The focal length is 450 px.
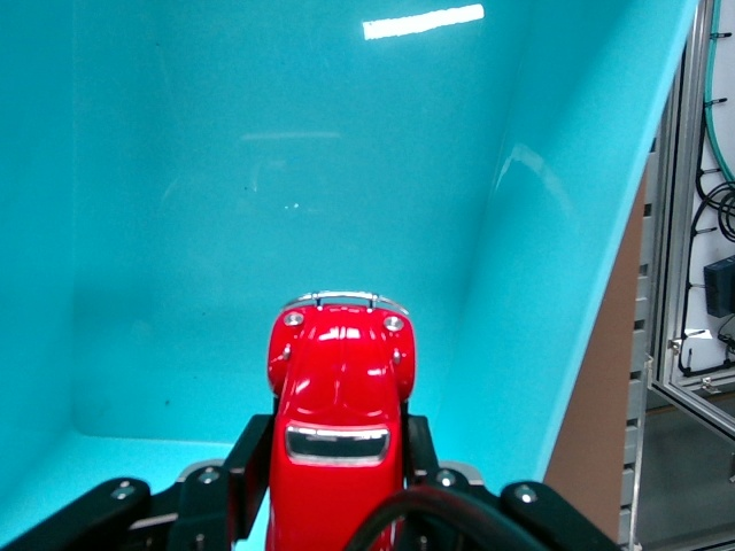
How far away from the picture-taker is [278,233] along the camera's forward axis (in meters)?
0.241

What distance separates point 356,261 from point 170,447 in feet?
0.519

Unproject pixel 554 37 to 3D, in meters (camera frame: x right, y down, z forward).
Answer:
(0.088, -0.115, 0.210)

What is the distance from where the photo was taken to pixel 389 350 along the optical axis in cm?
13.8

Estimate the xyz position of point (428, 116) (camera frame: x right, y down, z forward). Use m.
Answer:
(0.031, -0.085, 0.235)

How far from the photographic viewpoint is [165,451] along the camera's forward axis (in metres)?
0.262

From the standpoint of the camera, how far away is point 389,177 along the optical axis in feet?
0.789

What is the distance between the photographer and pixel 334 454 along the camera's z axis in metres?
0.116

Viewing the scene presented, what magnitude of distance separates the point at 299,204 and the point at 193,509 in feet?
0.539

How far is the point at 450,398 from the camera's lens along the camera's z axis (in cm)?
26.6

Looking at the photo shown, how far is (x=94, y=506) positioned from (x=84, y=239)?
0.554 feet

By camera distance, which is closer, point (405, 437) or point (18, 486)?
point (405, 437)

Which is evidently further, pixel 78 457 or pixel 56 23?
pixel 78 457

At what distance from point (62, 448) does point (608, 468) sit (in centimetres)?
37.2

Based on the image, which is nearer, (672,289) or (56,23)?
(56,23)

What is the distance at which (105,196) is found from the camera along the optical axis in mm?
224

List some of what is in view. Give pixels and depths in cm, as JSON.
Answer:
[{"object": "toy", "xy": [341, 396], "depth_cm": 12.3}]

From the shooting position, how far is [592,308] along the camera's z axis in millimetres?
163
